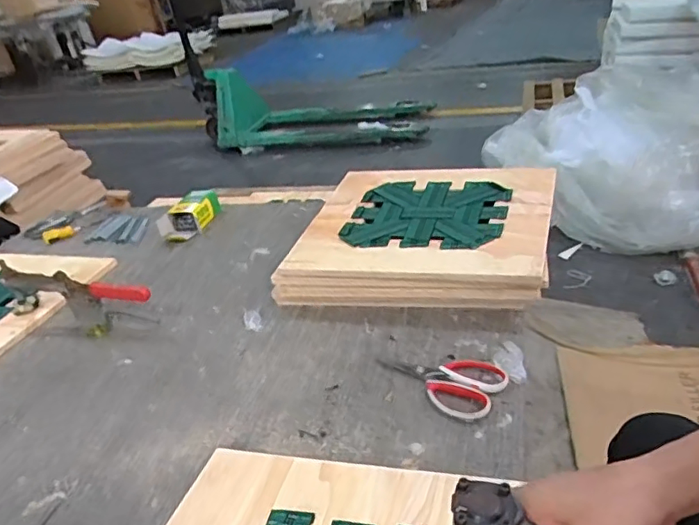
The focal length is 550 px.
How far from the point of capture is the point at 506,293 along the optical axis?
0.811m

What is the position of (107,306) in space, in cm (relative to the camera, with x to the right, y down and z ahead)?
(-41.1, 7.8, 99.3)

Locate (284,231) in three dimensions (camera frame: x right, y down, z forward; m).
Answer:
(-0.132, -0.062, 1.189)

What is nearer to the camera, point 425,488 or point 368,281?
point 425,488

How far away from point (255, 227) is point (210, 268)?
0.570 ft

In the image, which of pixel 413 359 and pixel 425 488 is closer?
pixel 425 488

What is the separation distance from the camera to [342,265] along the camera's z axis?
872mm

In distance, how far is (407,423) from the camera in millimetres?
674

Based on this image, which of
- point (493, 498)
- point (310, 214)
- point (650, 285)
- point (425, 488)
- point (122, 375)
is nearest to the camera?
point (493, 498)

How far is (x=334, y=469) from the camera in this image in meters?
0.616

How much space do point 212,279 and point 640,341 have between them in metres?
1.113

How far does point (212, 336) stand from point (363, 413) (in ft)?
1.111

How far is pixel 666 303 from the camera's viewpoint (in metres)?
1.588

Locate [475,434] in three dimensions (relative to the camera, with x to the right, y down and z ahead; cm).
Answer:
(15.2, 20.7, 64.0)

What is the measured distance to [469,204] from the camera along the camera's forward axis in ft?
3.257

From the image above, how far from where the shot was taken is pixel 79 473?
70.6 cm

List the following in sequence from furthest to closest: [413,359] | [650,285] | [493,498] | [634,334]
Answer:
[650,285] > [634,334] > [413,359] > [493,498]

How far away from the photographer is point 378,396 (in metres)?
0.727

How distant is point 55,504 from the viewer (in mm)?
672

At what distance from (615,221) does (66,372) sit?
5.511 ft

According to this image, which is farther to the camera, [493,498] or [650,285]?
[650,285]

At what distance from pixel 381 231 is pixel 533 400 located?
0.694 metres

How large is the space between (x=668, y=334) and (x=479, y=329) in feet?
3.205
